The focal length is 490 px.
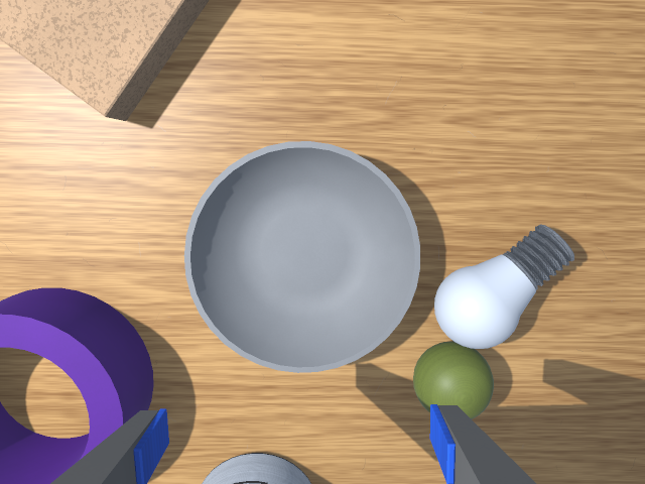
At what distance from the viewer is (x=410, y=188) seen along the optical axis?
10.74 inches

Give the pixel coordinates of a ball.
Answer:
[454, 378]

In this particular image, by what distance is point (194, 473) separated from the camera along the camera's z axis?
0.976 feet

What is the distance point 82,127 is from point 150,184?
1.80 inches

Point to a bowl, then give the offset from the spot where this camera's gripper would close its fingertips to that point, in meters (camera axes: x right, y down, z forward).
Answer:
(302,256), offset (-0.004, -0.049, 0.118)

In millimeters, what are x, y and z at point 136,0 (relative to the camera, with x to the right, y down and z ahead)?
(-86, -111, 225)

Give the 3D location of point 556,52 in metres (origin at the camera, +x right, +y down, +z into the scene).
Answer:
(0.126, -0.102, 0.263)

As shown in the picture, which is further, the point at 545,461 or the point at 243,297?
the point at 545,461

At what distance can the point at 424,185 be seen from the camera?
0.273 meters

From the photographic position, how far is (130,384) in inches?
9.94

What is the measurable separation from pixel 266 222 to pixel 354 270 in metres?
0.056

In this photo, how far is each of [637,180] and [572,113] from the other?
0.055 meters

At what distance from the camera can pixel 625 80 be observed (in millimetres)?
267

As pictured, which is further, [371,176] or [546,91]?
[546,91]

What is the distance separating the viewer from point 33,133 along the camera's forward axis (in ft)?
0.858

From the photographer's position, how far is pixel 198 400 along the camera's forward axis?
29.0 centimetres

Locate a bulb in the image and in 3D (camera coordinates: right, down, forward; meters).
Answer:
(498, 289), at (0.088, 0.024, 0.244)

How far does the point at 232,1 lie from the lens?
0.833ft

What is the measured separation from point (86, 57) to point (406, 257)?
0.182m

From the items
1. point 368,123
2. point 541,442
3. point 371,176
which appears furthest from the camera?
point 541,442
